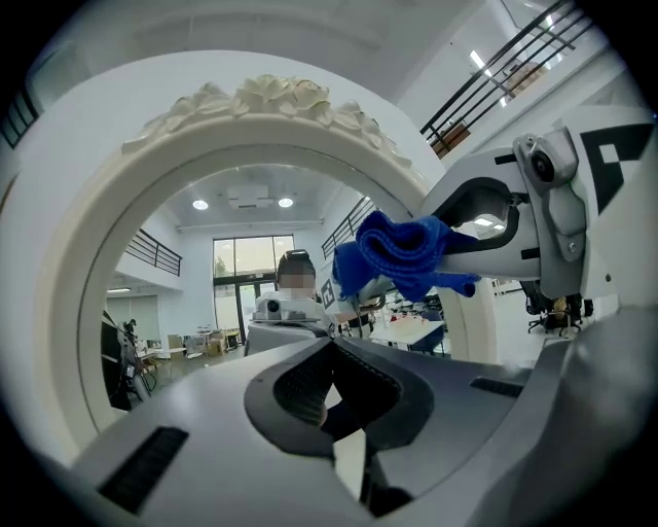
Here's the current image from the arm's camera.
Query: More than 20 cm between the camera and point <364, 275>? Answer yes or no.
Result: No
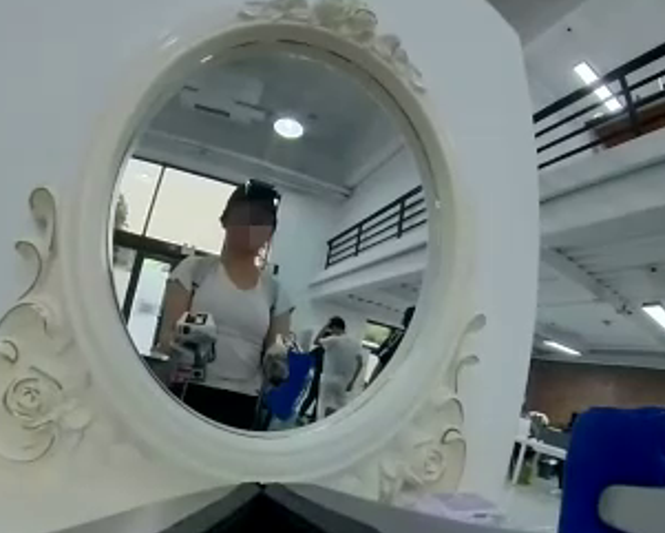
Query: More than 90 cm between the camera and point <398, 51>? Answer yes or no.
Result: No
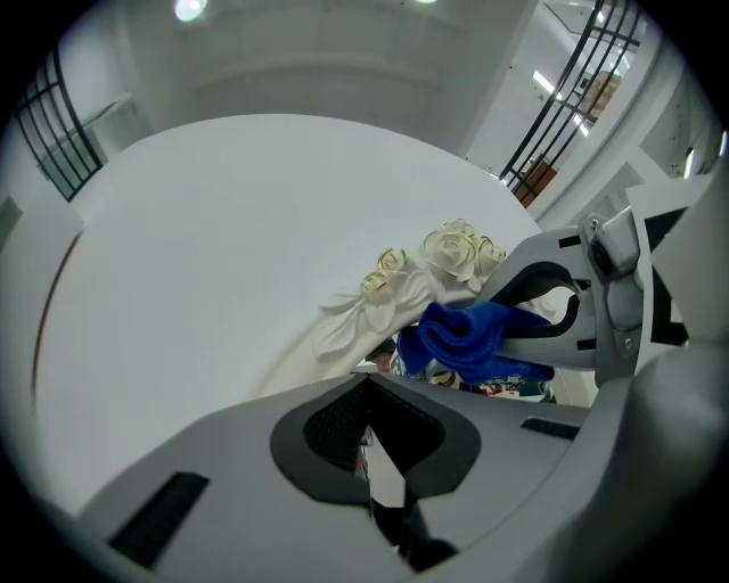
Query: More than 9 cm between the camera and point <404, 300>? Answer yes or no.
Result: Yes
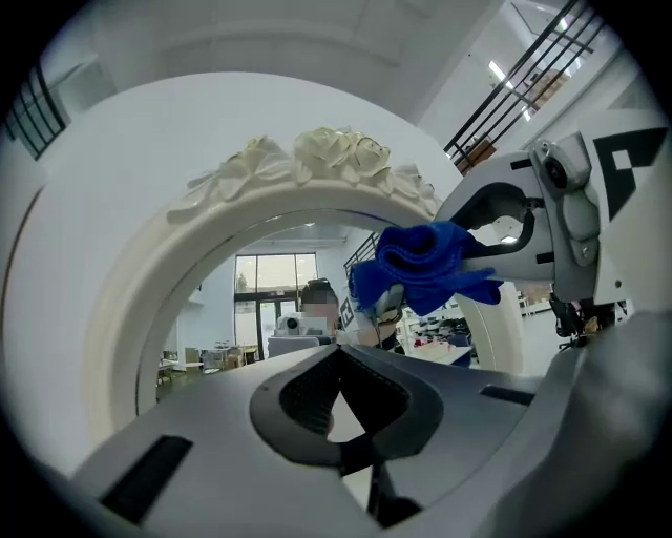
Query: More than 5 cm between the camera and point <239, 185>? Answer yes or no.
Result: Yes
